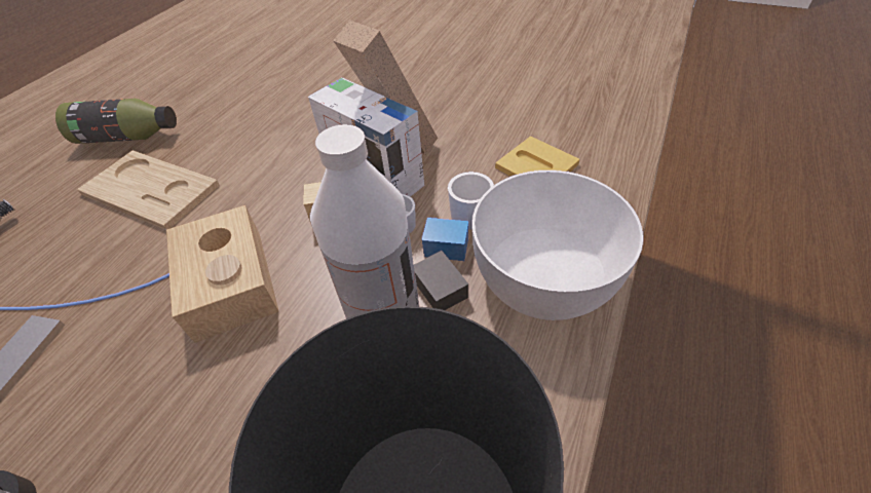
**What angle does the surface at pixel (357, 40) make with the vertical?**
66°.

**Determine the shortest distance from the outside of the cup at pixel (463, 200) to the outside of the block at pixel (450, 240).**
0.5 in.

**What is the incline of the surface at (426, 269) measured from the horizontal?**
0°.

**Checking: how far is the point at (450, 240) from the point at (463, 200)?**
1.8 in.

